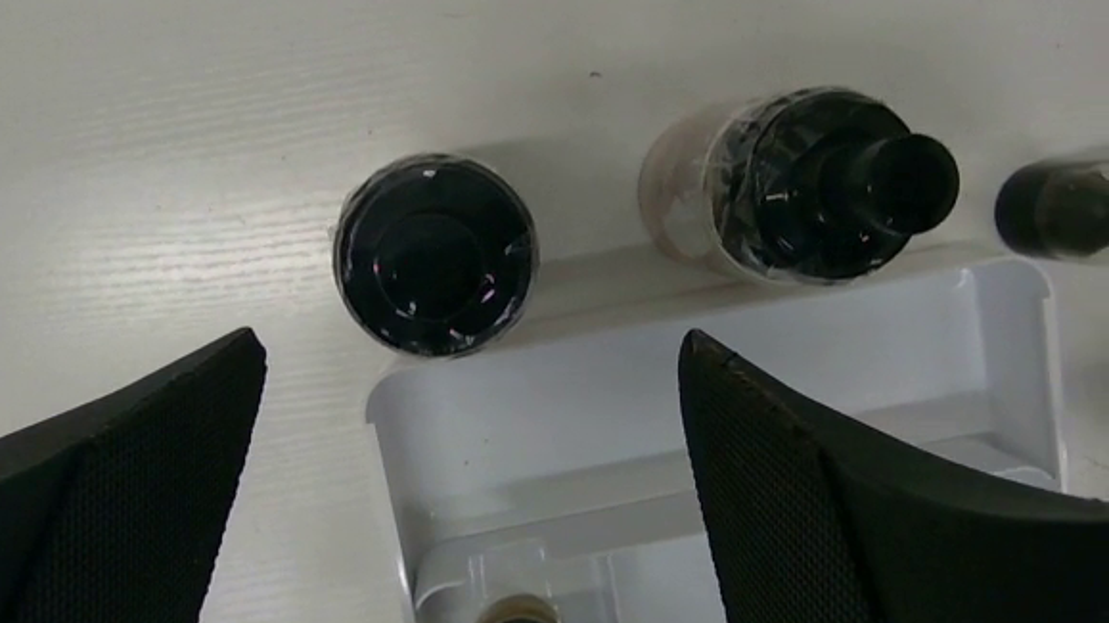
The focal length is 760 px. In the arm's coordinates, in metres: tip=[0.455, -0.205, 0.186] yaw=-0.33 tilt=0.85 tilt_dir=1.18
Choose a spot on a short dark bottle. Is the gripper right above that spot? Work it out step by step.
Short dark bottle: at (433, 240)
Spot straight below the gripper: (461, 315)
Offset right in the image ≈ -0.007 m
Offset up in the image ≈ 0.020 m
Image right, in the arm's axes = (cos(yaw), sin(yaw)) = (cos(-0.33), sin(-0.33)) = (0.946, -0.324)
Image up, in the arm's axes = (-sin(yaw), cos(yaw)) = (0.324, 0.946)
Move = offset right × image right + offset up × image up = -0.007 × (0.946, -0.324) + 0.020 × (0.324, 0.946) = (0.000, 0.021) m
Goal = tip + move = (0.455, -0.205) + (0.000, 0.021) = (0.455, -0.184) m
Length of the move = √(0.000² + 0.021²) = 0.021 m
Lined up (within 0.02 m)? 0.021 ≥ 0.02, so no
